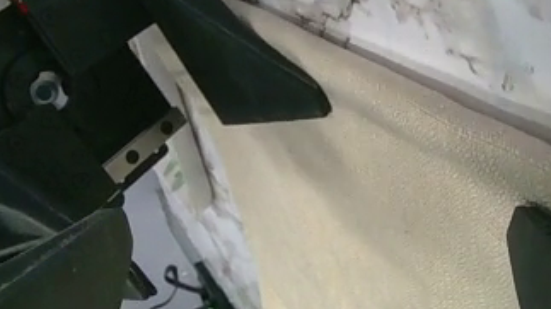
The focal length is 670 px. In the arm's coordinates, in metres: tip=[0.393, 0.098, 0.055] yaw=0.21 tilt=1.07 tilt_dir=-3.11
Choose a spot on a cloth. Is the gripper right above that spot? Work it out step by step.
Cloth: at (377, 207)
Where the gripper would land: (457, 165)
Error right in the image ≈ -0.039 m
Error up in the image ≈ -0.052 m
Image right, in the arm's axes = (cos(yaw), sin(yaw)) = (cos(0.21), sin(0.21)) = (0.978, 0.208)
Image up, in the arm's axes = (-sin(yaw), cos(yaw)) = (-0.208, 0.978)
Move = error right × image right + error up × image up = -0.039 × (0.978, 0.208) + (-0.052) × (-0.208, 0.978) = (-0.027, -0.059) m
Goal = tip + move = (0.393, 0.098) + (-0.027, -0.059) = (0.366, 0.039) m
Distance to move = √((-0.027)² + (-0.059)²) = 0.065 m
Lined up (within 0.02 m)? 0.065 ≥ 0.02, so no
